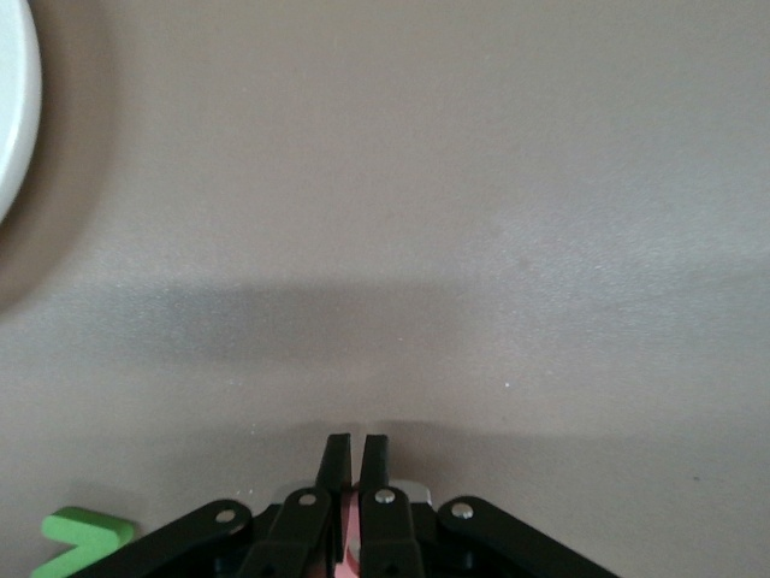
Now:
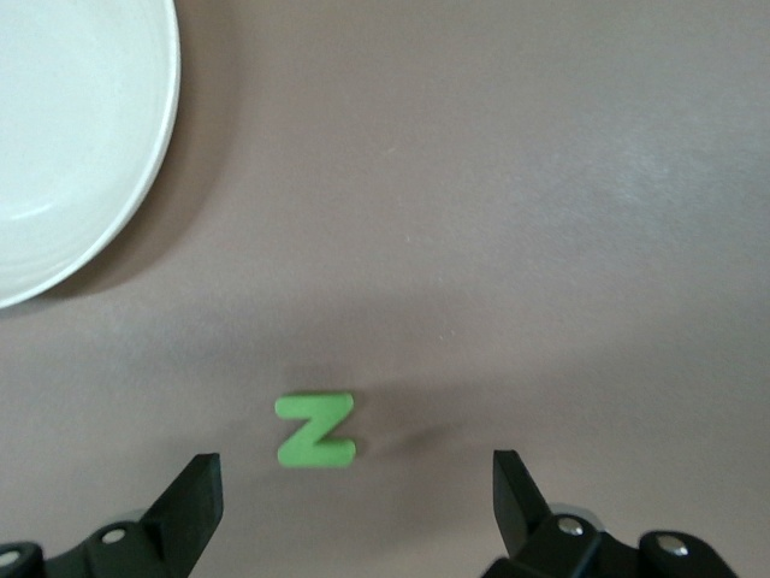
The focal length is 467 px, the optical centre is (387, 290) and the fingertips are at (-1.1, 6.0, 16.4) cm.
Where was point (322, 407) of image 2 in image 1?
[91, 536]
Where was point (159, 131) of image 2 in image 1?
out of view
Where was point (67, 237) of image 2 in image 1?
out of view
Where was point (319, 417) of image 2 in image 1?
[85, 547]
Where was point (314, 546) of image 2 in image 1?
out of view
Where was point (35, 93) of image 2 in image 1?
out of view
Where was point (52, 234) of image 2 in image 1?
out of view
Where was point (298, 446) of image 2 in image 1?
[54, 573]
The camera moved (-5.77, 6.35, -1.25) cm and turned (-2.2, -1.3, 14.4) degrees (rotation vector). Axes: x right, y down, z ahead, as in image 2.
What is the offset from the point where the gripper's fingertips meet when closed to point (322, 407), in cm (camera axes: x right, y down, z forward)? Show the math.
In image 1: (91, 536)
Lens distortion: small
With the camera's turn undone = (91, 536) rotated by (2.2, 1.3, -14.4) degrees = (177, 573)
Parallax in y = 573 - 407 = 166 px
Pixels from centre = 573 - 290 = 283 px
Depth = (focal length · move down - pixels from centre · move ahead) / parallax = (467 · 6.35 - 283 · (-1.25)) / 166 = (2965.45 - (-353.75)) / 166 = 3319.2 / 166 = 20.0 cm
Right of the camera = (x - centre x) · depth / focal length = (322 - 387) · 20.0 / 467 = -2.8 cm
Down from the camera = (y - centre y) · depth / focal length = (407 - 290) · 20.0 / 467 = 5.0 cm
From the fingertips = (right, down, depth) - fingertips = (-2.8, 5.0, 20.0) - (-1.1, 6.0, 16.4) = (-1.7, -1.0, 3.6) cm
Is that point where the fingertips would close? no
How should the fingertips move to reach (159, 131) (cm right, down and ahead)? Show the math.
In image 1: out of view, so can't triangulate
Depth by eye ≈ 18.3 cm
Right of the camera = (x - centre x) · depth / focal length = (159 - 387) · 18.3 / 467 = -8.9 cm
Down from the camera = (y - centre y) · depth / focal length = (131 - 290) · 18.3 / 467 = -6.2 cm
From the fingertips = (right, down, depth) - fingertips = (-8.9, -6.2, 18.3) - (-1.1, 6.0, 16.4) = (-7.8, -12.2, 1.9) cm
Is that point where the fingertips would close? no
